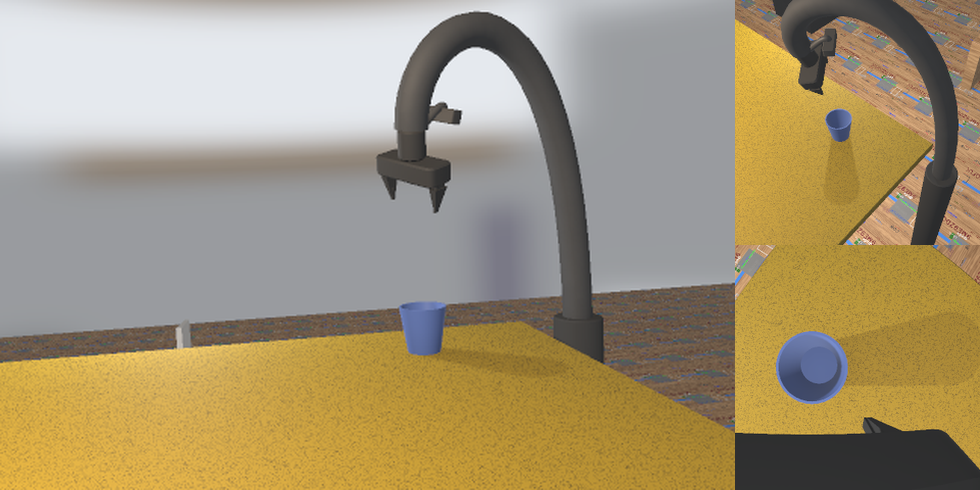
- Is the cup at (x=812, y=367) more than 80cm from where the picture was taken?
= no
- Is the point at (x=819, y=272) more than 30cm from where the picture was taken?
= yes
- Is the point at (x=813, y=384) more than 81cm from where the picture was taken?
= no
- Is the point at (x=938, y=253) more than 20cm from where the picture was taken?
= yes
